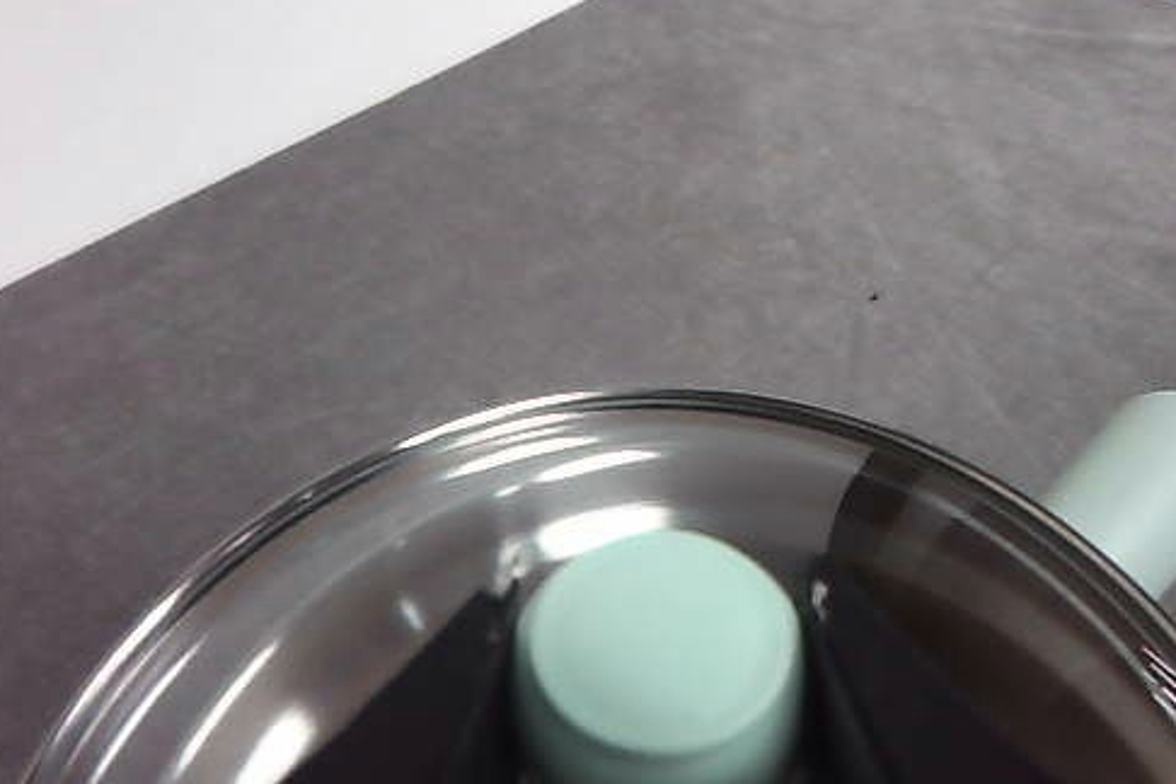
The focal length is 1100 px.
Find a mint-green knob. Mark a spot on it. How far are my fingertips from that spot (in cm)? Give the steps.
Where the fingertips would meet: at (668, 603), depth ≈ 12.3 cm
Mint-green knob: at (659, 647), depth ≈ 10.8 cm
Forward = object depth − fingertip depth = 10.8 − 12.3 = -1.5 cm
Right of the fingertips ≈ -0.1 cm
Down from the fingertips ≈ 0.0 cm
Distance = √(forward² + right² + down²) = √((-1.5)² + (-0.1)² + 0.0²) = 1.5 cm
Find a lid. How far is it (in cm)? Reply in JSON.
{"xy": [294, 623], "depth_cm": 16.6}
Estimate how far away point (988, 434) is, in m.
0.40
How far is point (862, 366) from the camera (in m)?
0.43
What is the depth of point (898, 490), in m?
0.18
